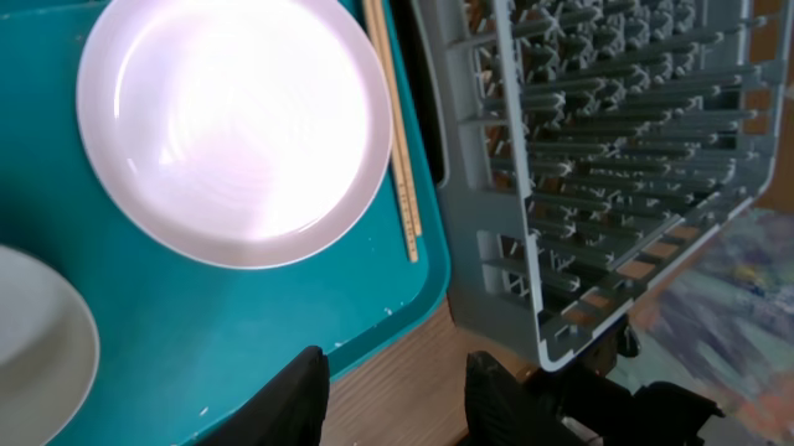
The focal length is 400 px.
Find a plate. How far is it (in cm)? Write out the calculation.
Position in the image: (236, 105)
Opposite edges: (81, 134), (391, 134)
Span in the image = 391 - 81 = 310 px
Actual span ≈ 18.4 cm
Depth = focal length × actual span / span in the image = 400 × 18.4 / 310 = 23.7 cm
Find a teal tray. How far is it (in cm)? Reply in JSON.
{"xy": [205, 326], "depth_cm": 27.3}
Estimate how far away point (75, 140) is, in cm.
21.7
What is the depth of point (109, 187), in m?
0.211
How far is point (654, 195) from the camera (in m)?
0.462
